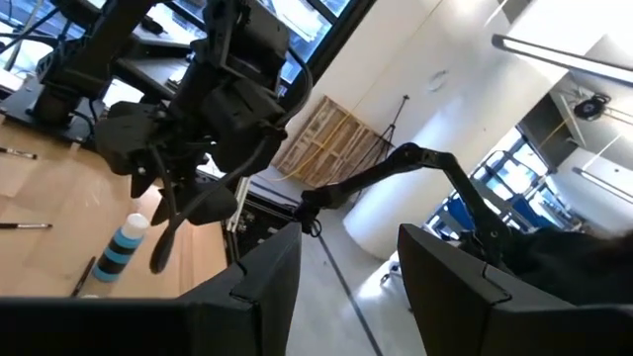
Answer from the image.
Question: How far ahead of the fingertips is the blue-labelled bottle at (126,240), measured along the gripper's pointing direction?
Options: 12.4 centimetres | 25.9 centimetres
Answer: 25.9 centimetres

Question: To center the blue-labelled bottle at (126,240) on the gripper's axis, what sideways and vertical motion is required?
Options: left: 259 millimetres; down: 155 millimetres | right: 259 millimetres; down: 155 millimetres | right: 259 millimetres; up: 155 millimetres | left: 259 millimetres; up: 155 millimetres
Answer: left: 259 millimetres; down: 155 millimetres

